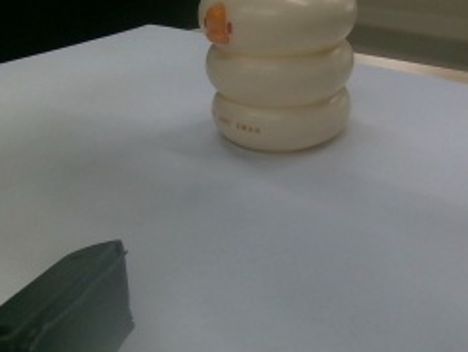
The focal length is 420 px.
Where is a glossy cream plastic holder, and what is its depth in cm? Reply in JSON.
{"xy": [279, 62], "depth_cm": 25.1}
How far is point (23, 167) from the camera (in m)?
0.290
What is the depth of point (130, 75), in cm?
43.9
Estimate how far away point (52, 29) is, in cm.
85.6
